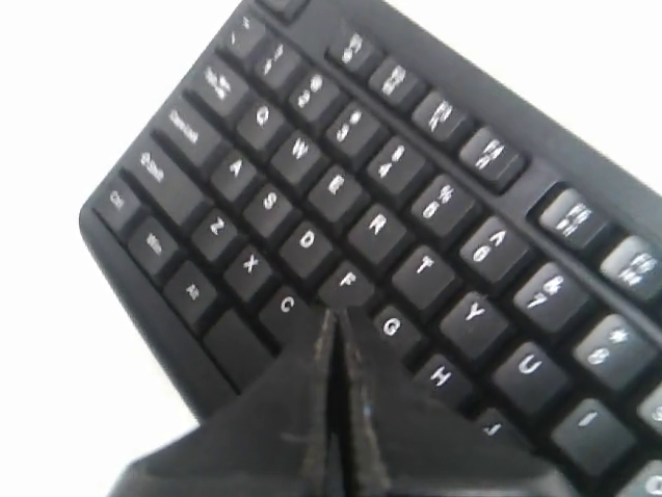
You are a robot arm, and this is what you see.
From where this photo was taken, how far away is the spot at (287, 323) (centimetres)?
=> Approx. 16 centimetres.
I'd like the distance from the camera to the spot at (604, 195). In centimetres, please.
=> Approx. 14 centimetres.
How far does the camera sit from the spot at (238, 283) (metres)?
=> Approx. 0.17 metres.
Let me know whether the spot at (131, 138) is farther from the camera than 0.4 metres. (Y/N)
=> N.
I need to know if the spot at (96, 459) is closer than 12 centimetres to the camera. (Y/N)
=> N.
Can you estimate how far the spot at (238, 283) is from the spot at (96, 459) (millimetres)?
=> Approx. 97 millimetres.
